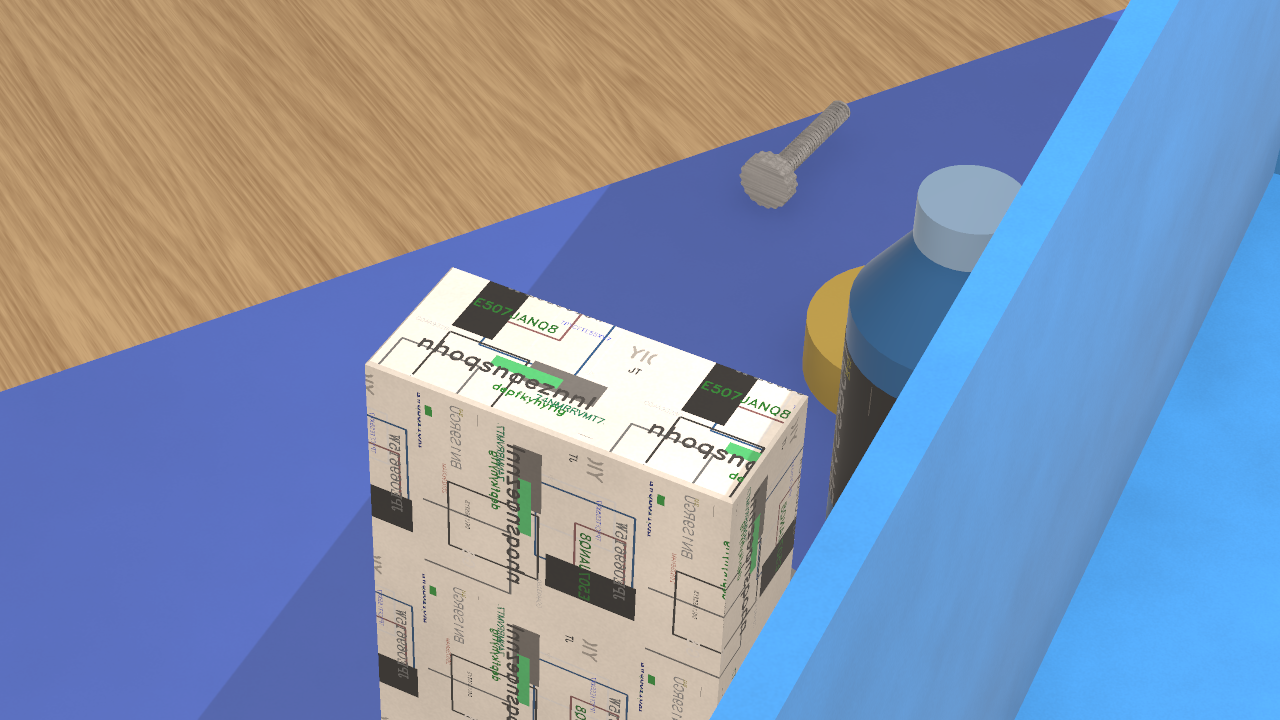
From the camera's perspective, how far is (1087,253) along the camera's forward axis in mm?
632

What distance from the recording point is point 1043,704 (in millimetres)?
767

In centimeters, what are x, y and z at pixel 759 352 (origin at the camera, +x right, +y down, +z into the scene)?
(3.8, -0.2, 87.7)

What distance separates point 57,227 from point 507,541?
1.668 meters

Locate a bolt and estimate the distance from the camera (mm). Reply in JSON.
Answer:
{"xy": [778, 170], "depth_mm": 919}

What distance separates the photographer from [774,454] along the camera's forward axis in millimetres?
584

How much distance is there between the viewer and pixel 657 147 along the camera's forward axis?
231.6 cm

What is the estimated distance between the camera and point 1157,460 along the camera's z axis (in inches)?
33.14

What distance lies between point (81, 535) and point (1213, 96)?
34.7 cm

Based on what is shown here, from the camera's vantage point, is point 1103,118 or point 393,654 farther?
point 393,654

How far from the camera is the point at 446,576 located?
2.059 ft

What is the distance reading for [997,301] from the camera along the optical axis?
0.559 metres

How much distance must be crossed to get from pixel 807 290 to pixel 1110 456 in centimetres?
15.3

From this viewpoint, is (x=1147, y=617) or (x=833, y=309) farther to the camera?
(x=833, y=309)

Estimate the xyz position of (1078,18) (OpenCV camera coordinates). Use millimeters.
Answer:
(394, -307, 2478)

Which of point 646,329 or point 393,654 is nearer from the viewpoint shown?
point 393,654

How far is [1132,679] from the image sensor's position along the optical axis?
77.5 cm

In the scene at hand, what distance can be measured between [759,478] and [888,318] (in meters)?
0.177
